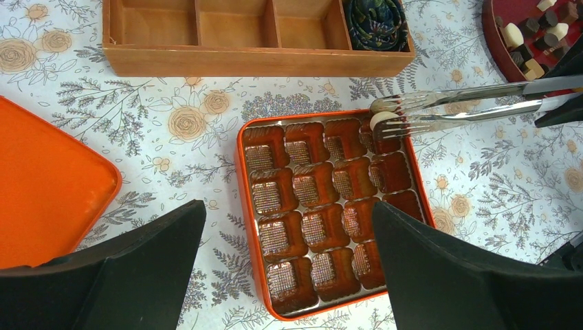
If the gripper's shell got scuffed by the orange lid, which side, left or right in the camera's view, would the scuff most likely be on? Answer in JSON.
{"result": "left"}
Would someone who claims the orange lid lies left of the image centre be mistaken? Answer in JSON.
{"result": "no"}
